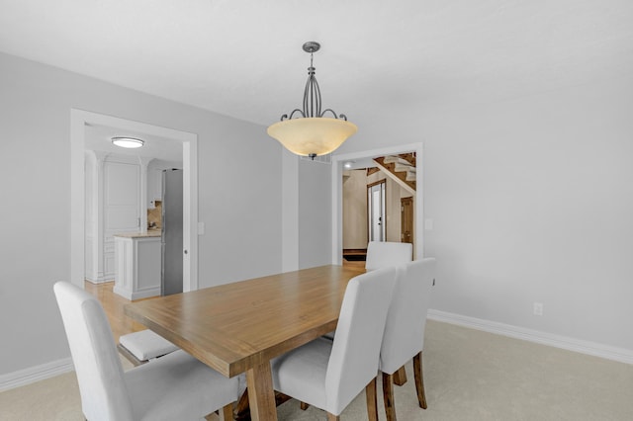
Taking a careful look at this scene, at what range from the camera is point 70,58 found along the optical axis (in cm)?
230

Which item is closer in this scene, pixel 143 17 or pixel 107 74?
pixel 143 17

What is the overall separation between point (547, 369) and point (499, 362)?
1.03ft

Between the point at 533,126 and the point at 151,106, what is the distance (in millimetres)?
3565

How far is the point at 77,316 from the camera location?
1049 mm

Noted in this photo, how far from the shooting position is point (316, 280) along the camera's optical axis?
2.31 meters

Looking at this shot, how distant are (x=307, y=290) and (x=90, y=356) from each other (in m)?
1.19

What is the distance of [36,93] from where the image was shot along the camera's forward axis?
7.68ft

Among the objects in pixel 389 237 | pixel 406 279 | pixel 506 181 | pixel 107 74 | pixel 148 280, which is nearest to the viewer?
pixel 406 279

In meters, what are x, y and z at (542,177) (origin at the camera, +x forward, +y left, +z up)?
(2.91, -2.07, 0.30)

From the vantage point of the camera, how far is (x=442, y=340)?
9.52 feet

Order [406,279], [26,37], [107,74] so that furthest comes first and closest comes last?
[107,74] > [26,37] > [406,279]

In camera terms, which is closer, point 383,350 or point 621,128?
point 383,350

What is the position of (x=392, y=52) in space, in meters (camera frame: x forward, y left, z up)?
(2.23, -0.53, 1.10)

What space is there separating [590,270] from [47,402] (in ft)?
13.5

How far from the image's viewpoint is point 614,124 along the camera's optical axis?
261 centimetres

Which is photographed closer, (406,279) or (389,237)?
(406,279)

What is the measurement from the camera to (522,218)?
3.00m

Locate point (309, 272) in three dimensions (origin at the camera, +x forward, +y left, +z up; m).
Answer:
(2.63, 0.06, -0.51)

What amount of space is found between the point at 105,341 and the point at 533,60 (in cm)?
303

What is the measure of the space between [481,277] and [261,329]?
2679mm

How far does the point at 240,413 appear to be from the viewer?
174 cm

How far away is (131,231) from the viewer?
5.83 meters
